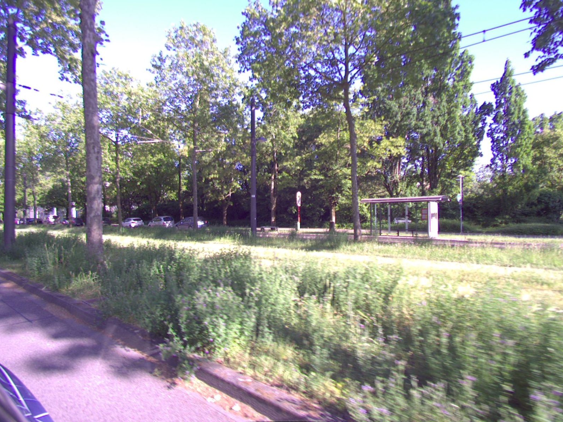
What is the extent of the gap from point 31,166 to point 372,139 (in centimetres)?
4773

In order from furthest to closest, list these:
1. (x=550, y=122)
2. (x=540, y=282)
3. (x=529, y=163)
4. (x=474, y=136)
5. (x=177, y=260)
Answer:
1. (x=550, y=122)
2. (x=474, y=136)
3. (x=529, y=163)
4. (x=177, y=260)
5. (x=540, y=282)

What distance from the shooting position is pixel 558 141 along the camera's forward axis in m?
31.6

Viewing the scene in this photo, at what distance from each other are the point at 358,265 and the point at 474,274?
9.14 ft

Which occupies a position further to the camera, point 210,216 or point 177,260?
point 210,216

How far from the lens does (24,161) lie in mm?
48814

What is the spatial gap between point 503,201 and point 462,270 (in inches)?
1065

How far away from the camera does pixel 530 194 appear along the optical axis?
28565 millimetres

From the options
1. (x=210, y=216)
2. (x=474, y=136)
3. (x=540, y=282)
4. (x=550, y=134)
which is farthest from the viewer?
(x=210, y=216)

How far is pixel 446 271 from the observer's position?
811 cm

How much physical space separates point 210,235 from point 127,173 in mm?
36960

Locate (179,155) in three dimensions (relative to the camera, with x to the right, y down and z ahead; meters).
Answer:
(-12.62, -6.69, 43.97)

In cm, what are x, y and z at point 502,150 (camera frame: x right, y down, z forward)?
(1871, -499, 2925)

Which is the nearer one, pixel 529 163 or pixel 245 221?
pixel 529 163

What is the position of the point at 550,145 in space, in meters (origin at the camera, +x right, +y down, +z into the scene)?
(26.61, -6.30, 33.96)

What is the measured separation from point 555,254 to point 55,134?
47.1m

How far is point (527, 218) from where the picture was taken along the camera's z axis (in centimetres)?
2977

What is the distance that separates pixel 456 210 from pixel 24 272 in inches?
1307

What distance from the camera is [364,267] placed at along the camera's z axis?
924cm

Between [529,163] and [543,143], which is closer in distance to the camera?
[529,163]

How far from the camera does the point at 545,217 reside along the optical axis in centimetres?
3079

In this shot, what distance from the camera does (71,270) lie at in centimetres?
885

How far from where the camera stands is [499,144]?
30512 millimetres
